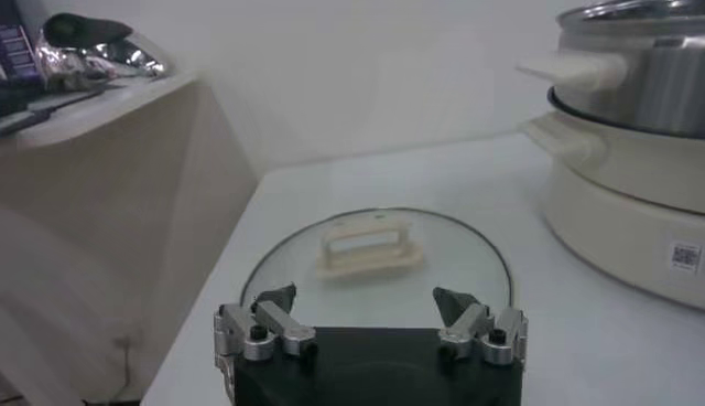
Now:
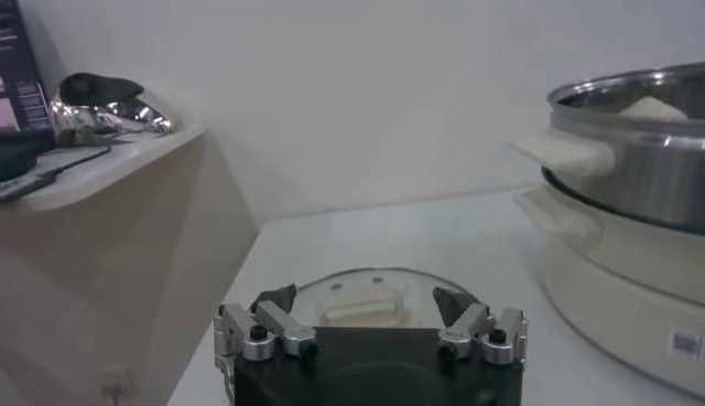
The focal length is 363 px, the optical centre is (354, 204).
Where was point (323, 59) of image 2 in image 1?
out of view
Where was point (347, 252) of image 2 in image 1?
[349, 195]
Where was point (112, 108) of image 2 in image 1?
[102, 51]
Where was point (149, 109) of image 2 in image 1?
[140, 53]
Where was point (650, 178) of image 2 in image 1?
[662, 85]
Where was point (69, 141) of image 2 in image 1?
[59, 88]
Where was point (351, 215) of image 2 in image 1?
[352, 162]
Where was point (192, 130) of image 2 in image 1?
[186, 75]
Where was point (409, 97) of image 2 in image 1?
[409, 37]
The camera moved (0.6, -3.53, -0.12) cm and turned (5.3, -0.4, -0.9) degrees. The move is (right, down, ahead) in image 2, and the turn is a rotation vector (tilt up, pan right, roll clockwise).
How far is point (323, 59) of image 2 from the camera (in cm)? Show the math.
Match in image 1: out of view, so can't triangulate
Depth ≈ 60.9 cm
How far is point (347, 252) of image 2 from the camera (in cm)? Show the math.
Match in image 1: (349, 195)
Lens distortion: small
With the camera's turn undone = (349, 195) rotated by (-5.3, 0.4, 0.9) degrees = (351, 229)
Disparity in y = 229 − 252 = -23 px
Pixels from centre = 229 − 204 = 25 px
Depth = (focal length × move down − pixels from centre × move ahead) ÷ disparity = (363 × (-3.53) − 25 × (-0.12)) ÷ (-23) = (-1281.39 − (-3)) ÷ (-23) = -1278.39 ÷ (-23) = 55.6 cm
